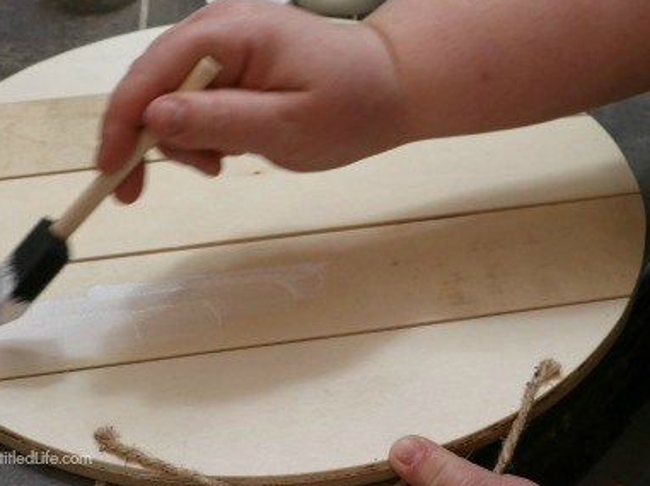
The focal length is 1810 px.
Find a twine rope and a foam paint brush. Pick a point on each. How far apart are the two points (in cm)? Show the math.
Twine rope: at (526, 410), depth ≈ 80.8 cm
Foam paint brush: at (57, 234), depth ≈ 82.8 cm
Offset across the image ≈ 22.6 cm
Depth offset = 82.8 - 80.8 = 2.0 cm
Distance = √(offset across the image² + depth offset²) = √(22.6² + 2.0²) = 22.7 cm
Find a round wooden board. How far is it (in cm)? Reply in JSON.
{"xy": [255, 289], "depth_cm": 87.4}
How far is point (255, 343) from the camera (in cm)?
84.5
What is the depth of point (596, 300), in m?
0.863
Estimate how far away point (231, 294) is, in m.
0.872
